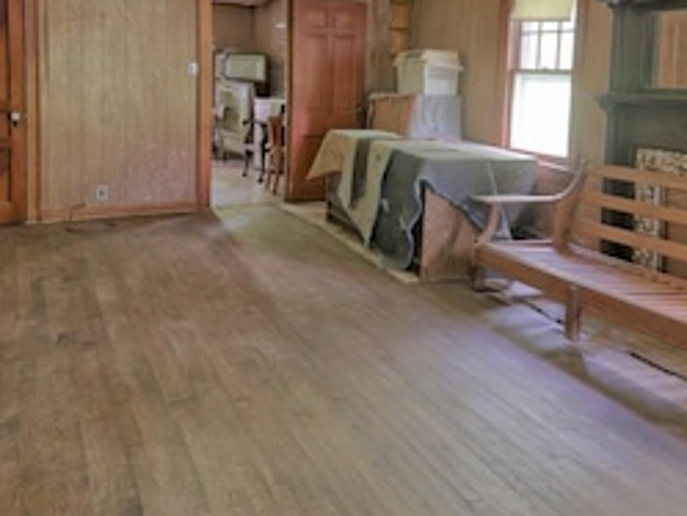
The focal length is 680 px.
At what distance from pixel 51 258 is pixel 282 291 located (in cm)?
175

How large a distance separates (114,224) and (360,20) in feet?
9.97

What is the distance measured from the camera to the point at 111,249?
4.97 metres

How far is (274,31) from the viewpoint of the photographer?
9.57m

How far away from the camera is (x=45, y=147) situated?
5492 mm

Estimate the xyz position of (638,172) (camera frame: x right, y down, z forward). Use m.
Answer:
(1.67, -0.52, 3.80)

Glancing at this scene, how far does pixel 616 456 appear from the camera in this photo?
253 cm

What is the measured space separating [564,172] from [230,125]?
20.1 ft

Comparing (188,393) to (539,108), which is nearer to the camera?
(188,393)

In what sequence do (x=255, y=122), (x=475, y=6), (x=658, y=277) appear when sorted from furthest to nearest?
1. (x=255, y=122)
2. (x=475, y=6)
3. (x=658, y=277)

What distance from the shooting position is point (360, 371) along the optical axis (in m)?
3.15

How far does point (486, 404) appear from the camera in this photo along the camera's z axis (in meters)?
2.89

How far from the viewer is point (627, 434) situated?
2679 mm

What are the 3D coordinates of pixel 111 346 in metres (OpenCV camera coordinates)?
(-1.10, 0.37, 3.34)

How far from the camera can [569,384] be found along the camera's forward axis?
3.07 m

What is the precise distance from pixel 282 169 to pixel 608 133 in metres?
3.56

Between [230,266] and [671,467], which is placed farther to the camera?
[230,266]

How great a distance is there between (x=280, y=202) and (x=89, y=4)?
2578 millimetres

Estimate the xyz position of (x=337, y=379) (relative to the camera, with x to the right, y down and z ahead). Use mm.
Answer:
(-26, 475, 3058)

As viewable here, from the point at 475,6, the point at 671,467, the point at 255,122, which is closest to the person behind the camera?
the point at 671,467

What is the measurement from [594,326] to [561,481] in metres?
1.56

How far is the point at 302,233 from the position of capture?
5.60 metres

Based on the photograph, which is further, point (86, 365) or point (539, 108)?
point (539, 108)
